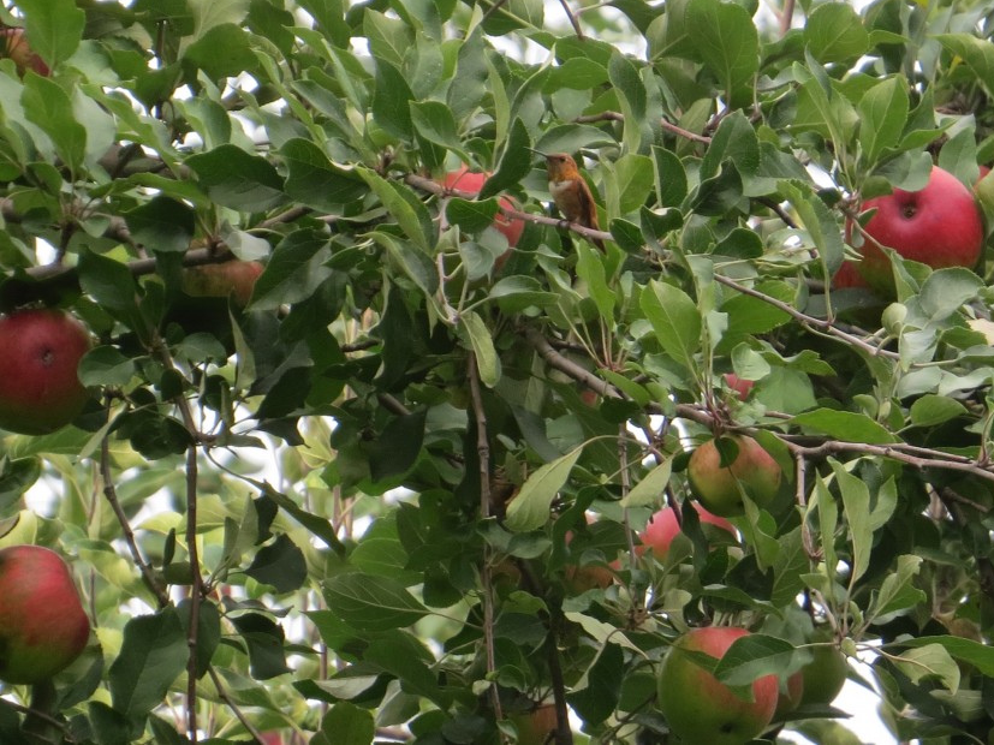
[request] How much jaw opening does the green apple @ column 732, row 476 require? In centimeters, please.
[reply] about 5.7 cm
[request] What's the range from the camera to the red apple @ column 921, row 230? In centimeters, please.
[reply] about 148.2 cm
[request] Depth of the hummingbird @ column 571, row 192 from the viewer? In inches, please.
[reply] about 51.8 in
